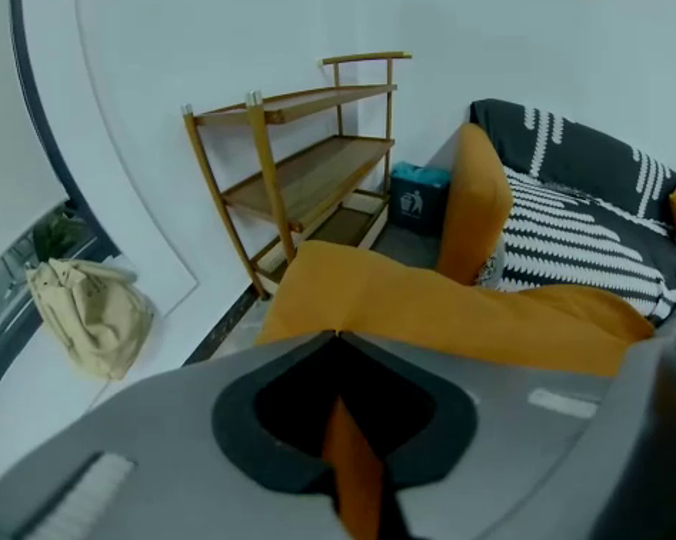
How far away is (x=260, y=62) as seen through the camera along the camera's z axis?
424mm

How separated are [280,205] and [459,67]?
3.014 feet

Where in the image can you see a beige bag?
[87,309]

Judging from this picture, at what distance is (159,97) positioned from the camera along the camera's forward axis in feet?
0.896

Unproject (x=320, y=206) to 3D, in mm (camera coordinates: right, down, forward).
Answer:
(-40, -144, 472)

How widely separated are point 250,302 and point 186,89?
0.705 meters

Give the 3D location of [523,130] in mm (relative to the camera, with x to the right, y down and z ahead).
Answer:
(739, -514, 570)

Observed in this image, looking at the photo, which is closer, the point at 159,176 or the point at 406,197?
the point at 159,176

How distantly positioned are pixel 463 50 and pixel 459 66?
69mm

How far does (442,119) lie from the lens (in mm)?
741

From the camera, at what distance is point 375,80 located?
0.722 meters

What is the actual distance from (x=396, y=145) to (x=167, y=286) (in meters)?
1.070

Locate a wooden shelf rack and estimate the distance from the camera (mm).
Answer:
[302, 160], 678 mm

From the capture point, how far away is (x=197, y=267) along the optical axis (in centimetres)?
53.8

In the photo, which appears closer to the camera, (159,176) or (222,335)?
(159,176)

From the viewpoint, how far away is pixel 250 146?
21.54 inches

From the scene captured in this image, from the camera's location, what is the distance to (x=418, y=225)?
3.280ft

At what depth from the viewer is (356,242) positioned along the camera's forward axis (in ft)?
2.586

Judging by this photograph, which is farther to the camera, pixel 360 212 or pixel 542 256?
pixel 360 212
